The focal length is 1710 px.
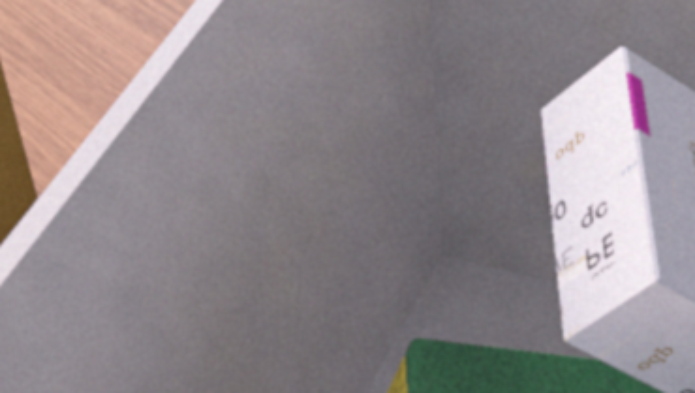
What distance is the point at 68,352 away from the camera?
407mm

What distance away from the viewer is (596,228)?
1.308 ft

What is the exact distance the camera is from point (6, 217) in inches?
25.32

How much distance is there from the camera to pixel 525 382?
0.423 meters
